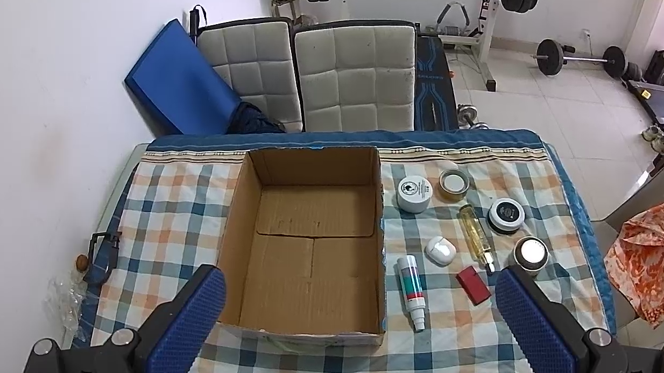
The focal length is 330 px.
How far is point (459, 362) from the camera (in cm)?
46.7
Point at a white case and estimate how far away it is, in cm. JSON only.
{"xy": [440, 250], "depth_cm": 60.0}
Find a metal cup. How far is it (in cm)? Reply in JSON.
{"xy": [530, 255], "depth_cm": 54.1}
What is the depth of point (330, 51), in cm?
103.5
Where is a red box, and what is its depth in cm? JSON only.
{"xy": [473, 286], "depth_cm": 55.7}
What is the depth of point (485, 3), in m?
2.022
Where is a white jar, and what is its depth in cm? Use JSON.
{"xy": [414, 195], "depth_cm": 65.8}
